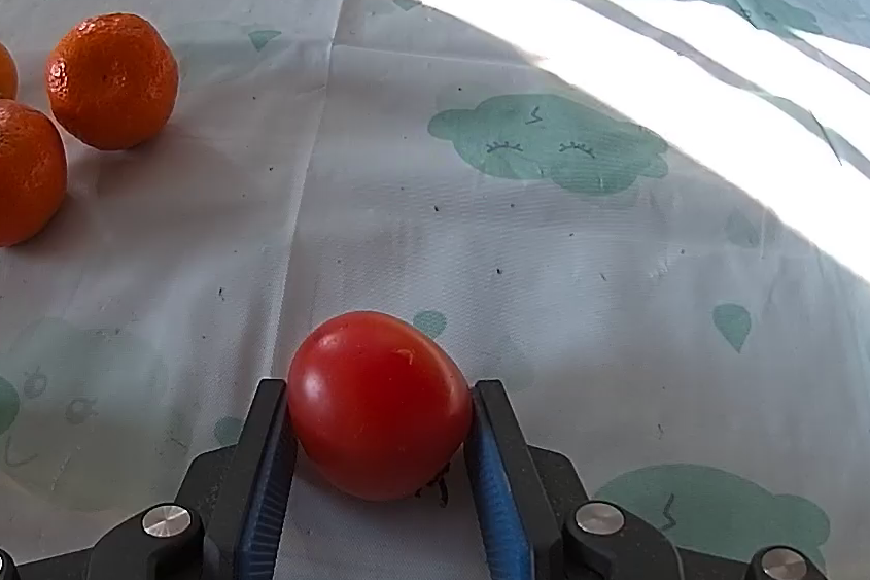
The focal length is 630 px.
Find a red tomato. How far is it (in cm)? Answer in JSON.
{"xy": [380, 403], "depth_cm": 10.0}
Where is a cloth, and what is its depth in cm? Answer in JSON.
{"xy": [740, 77], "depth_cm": 20.6}
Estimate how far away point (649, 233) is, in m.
0.158
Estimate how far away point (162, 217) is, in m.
0.162
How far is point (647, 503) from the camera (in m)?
0.113
